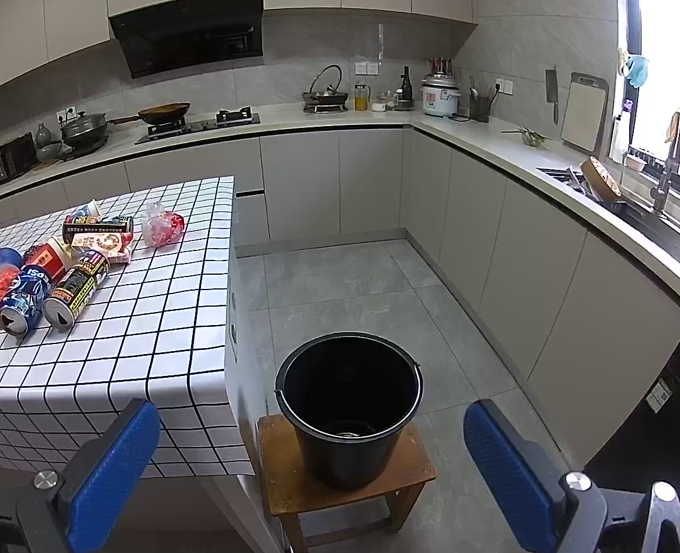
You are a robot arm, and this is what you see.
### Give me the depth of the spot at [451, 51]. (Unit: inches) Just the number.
88.3

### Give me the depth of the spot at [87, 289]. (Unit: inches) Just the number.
16.3

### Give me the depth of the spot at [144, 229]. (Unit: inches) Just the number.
21.4

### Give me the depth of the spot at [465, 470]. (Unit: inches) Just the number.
42.4

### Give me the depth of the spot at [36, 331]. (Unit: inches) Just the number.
14.9

